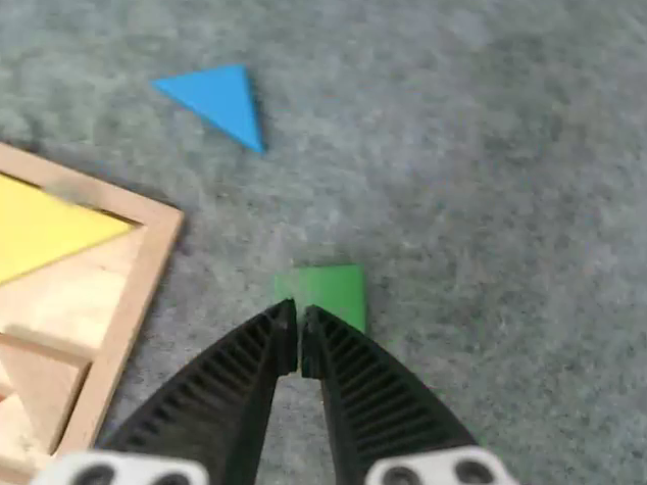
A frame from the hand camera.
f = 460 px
Q1. How far into the scene is the surface at (26, 163), counting from the camera? No need to be exact.
A1. 170 mm

Q2. What's the camera depth reading for the surface at (305, 162)? No need to be exact.
A2. 187 mm

Q3. What's the depth of the surface at (165, 208) in this frame? No need to be exact.
A3. 176 mm

